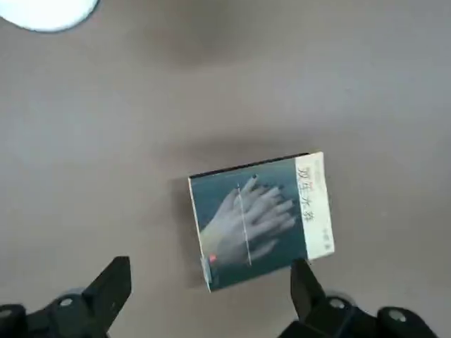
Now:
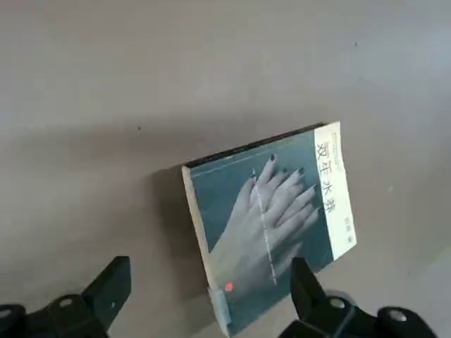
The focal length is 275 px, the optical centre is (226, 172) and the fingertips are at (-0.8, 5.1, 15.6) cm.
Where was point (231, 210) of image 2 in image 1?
[218, 208]
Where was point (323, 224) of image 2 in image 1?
[300, 230]
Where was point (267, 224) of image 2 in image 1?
[246, 222]
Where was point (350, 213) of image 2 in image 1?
[329, 226]
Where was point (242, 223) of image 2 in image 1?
[225, 218]
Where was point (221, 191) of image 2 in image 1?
[212, 196]
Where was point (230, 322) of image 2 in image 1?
[211, 282]
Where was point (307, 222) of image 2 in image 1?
[283, 226]
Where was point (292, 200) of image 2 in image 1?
[270, 207]
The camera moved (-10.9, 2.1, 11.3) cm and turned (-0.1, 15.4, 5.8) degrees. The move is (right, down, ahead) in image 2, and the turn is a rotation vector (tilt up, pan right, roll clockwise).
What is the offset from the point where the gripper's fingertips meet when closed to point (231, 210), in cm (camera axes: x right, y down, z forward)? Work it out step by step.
Same point in image 1: (218, 208)
Lens distortion: small
Without the rotation = (218, 208) rotated by (0.1, -15.4, -5.8) degrees = (146, 214)
Parallax in x = 146 − 231 = -85 px
Pixels from centre = 146 − 226 = -80 px
Depth = (focal length × move right − pixels from centre × move ahead) / parallax = (275 × (-10.9) − (-80) × 11.3) / (-85) = (-2997.5 − (-904)) / (-85) = -2093.5 / (-85) = 24.6 cm
Right of the camera = (x − centre x) × depth / focal length = (231 − 226) × 24.6 / 275 = 0.4 cm
Down from the camera = (y − centre y) × depth / focal length = (210 − 172) × 24.6 / 275 = 3.4 cm
From the fingertips = (right, down, depth) − fingertips = (0.4, 3.4, 24.6) − (-0.8, 5.1, 15.6) = (1.2, -1.7, 9.0) cm
Between the fingers? no
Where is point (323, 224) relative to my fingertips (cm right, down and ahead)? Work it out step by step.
Same point in image 1: (300, 230)
Lens distortion: small
Without the rotation = (300, 230) rotated by (0.1, -15.4, -5.8) degrees = (230, 224)
Parallax in x = 230 − 323 = -93 px
Pixels from centre = 230 − 226 = 4 px
Depth = (focal length × move right − pixels from centre × move ahead) / parallax = (275 × (-10.9) − 4 × 11.3) / (-93) = (-2997.5 − 45.2) / (-93) = -3042.7 / (-93) = 32.7 cm
Right of the camera = (x − centre x) × depth / focal length = (323 − 226) × 32.7 / 275 = 11.5 cm
Down from the camera = (y − centre y) × depth / focal length = (224 − 172) × 32.7 / 275 = 6.2 cm
From the fingertips = (right, down, depth) − fingertips = (11.5, 6.2, 32.7) − (-0.8, 5.1, 15.6) = (12.3, 1.1, 17.1) cm
Between the fingers? no
